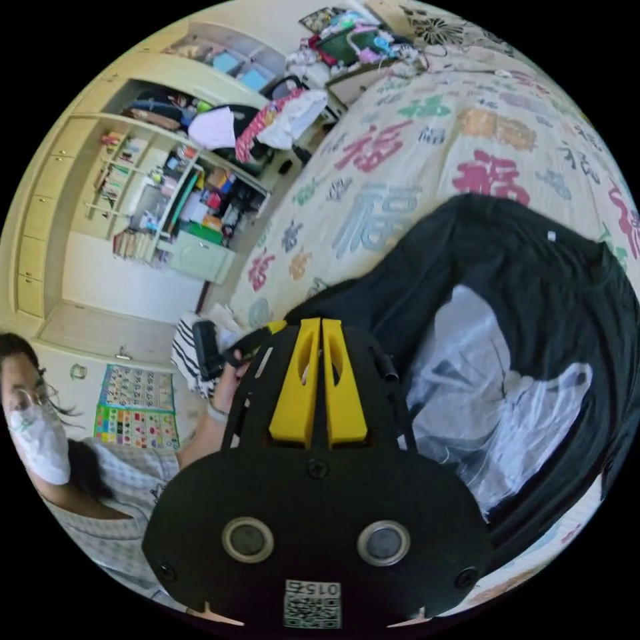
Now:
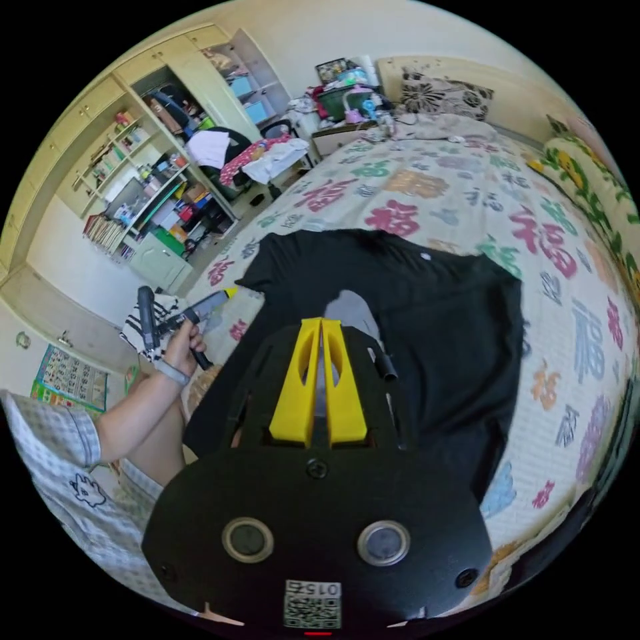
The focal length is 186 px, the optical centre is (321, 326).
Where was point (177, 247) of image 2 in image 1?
[214, 236]
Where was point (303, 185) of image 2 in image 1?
[337, 138]
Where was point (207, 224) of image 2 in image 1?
[238, 205]
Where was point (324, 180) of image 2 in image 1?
[364, 127]
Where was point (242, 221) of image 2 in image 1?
[274, 195]
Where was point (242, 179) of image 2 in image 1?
[261, 149]
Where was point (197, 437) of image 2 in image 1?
hidden
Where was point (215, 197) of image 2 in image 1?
[239, 176]
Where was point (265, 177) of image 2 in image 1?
[286, 140]
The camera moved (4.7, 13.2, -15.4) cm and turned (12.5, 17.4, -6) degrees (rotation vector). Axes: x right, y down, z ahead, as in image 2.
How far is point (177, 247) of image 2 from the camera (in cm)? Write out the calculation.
Same point in image 1: (214, 236)
Lens distortion: too large to triangulate
Depth ≈ 197.4 cm
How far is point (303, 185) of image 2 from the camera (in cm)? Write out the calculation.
Same point in image 1: (337, 138)
Lens distortion: too large to triangulate
Depth ≈ 71.9 cm
